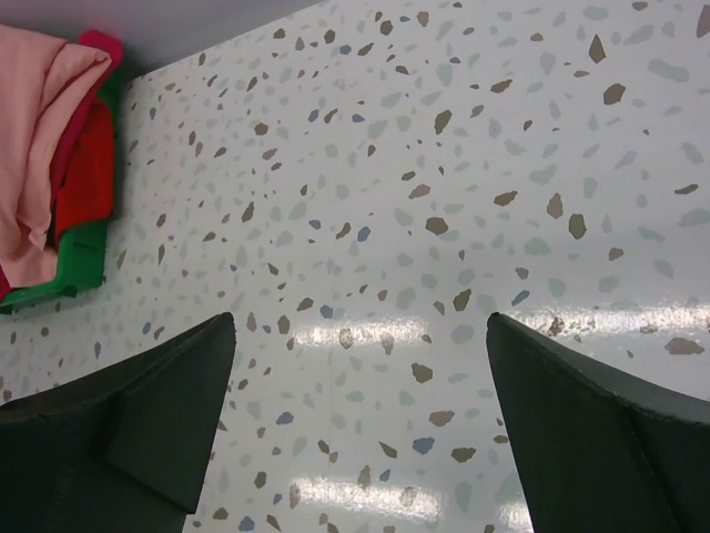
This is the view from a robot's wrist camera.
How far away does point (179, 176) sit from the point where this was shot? 550 mm, roughly.
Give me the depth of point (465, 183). Roughly 382 mm.
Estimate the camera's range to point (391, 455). 358 mm.
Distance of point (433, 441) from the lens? I'd estimate 346 mm.
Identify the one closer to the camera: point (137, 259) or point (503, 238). Going with point (503, 238).
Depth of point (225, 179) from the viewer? 512 mm.
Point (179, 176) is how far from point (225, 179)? Just about 82 mm.
